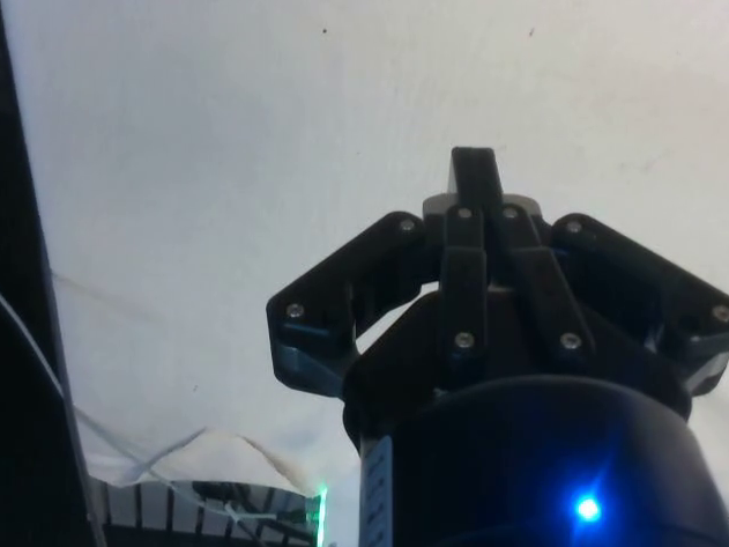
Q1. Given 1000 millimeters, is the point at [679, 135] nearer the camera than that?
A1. yes

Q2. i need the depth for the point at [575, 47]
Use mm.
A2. 401 millimeters

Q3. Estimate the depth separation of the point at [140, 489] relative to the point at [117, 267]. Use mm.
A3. 313 millimeters

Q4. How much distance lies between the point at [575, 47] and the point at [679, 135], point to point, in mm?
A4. 98 millimeters

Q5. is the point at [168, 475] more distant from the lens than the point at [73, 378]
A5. yes

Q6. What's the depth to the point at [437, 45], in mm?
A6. 403 millimeters

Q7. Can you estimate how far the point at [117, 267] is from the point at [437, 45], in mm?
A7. 308 millimeters

